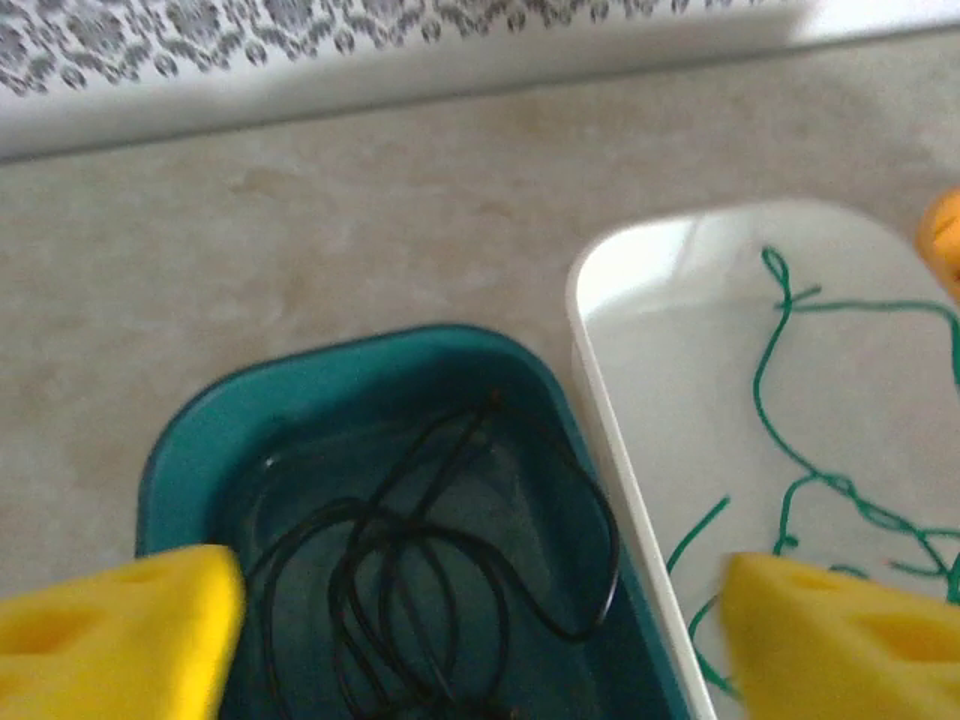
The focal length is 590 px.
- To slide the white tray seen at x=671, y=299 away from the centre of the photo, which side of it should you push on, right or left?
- Left.
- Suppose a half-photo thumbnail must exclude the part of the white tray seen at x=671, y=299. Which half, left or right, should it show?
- Left.
